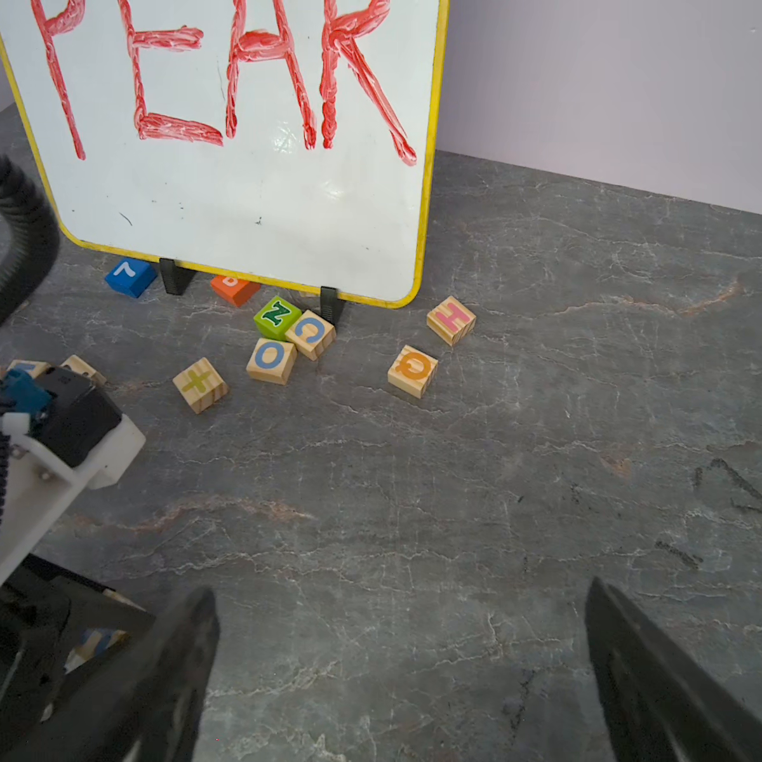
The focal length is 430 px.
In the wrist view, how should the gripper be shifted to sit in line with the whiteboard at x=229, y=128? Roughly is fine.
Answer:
About 5 inches to the left and 4 inches up.
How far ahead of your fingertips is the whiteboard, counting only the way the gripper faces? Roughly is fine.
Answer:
That'd be 12 inches.
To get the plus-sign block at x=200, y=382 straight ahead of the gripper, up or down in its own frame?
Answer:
For pointing at the plus-sign block at x=200, y=382, the required vertical shift in the gripper frame is down.
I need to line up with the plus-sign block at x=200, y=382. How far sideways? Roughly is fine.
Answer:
About 6 inches to the left.
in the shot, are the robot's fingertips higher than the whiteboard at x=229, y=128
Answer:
No.
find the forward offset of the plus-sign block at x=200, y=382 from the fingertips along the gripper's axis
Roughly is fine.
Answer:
9 inches or so.
